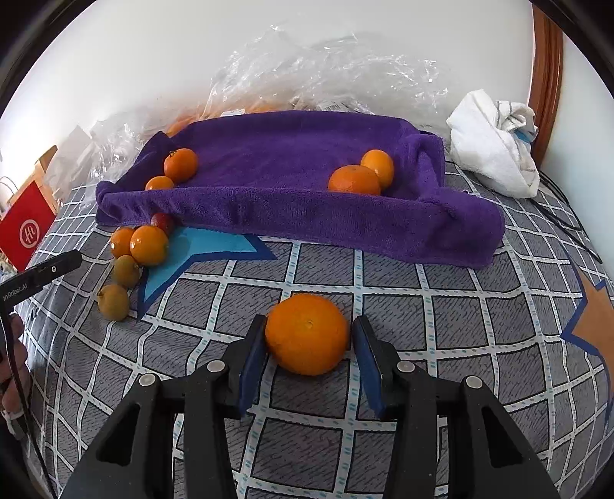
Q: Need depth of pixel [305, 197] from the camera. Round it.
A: 14 centimetres
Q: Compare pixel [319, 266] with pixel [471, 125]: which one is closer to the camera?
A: pixel [319, 266]
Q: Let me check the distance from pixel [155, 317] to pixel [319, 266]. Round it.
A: 12 centimetres
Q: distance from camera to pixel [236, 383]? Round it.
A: 7 centimetres
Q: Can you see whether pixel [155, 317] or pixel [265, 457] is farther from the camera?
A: pixel [155, 317]
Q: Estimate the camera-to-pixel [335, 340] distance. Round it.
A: 10 centimetres
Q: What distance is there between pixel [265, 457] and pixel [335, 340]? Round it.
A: 7 centimetres
